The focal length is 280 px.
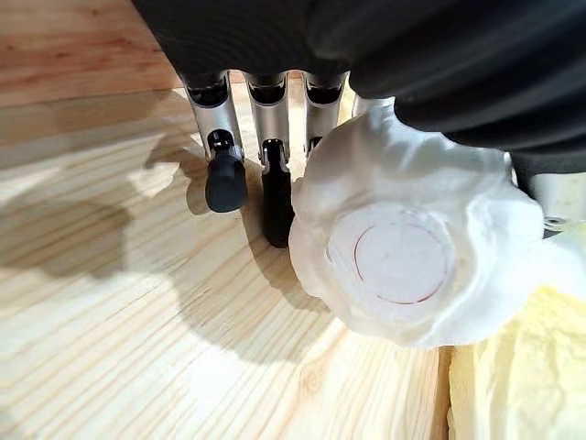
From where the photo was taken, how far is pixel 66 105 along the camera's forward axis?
99 mm

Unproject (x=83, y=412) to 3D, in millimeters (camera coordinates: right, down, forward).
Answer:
(-58, 49, 73)

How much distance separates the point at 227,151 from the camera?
11.5 centimetres

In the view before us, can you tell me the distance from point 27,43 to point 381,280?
12.9 cm

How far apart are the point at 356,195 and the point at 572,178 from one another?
54 millimetres

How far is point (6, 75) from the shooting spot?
0.272ft

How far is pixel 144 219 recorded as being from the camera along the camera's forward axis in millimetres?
104

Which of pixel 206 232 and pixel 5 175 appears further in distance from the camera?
pixel 206 232

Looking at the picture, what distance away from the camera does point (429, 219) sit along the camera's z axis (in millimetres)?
76

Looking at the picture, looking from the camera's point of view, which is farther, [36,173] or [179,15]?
[36,173]

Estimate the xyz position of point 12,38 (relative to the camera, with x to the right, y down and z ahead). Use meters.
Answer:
(-0.084, -0.055, 0.078)

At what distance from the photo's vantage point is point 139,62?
0.11m

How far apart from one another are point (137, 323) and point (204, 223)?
4.7 cm

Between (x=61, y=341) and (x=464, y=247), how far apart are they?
0.11 meters

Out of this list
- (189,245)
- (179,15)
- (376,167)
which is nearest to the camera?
(179,15)

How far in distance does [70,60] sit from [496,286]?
0.15m

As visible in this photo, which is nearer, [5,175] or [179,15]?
[179,15]

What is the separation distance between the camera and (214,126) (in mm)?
106

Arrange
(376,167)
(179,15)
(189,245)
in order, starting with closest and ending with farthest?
(179,15) < (376,167) < (189,245)

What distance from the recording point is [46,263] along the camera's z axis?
7.9 centimetres

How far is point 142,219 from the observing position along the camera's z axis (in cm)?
10.4

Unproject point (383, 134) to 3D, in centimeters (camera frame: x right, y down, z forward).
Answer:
(2.4, -2.7, 8.0)

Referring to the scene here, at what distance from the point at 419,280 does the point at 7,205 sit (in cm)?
12.0
